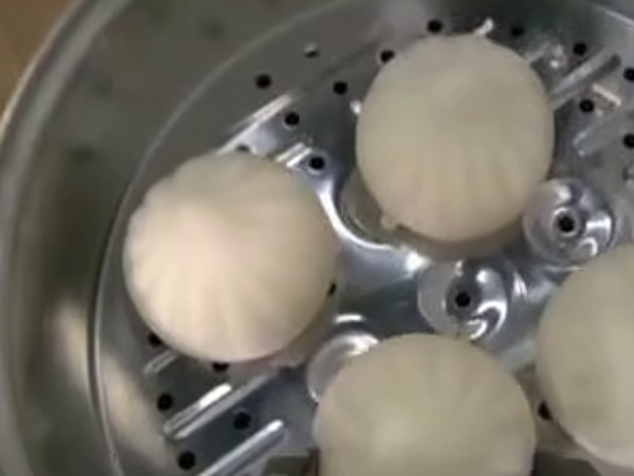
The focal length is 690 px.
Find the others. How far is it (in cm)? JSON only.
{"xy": [230, 253], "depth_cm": 23.2}
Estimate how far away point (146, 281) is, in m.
0.236
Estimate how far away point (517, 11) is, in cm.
29.3
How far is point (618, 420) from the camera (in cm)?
21.9
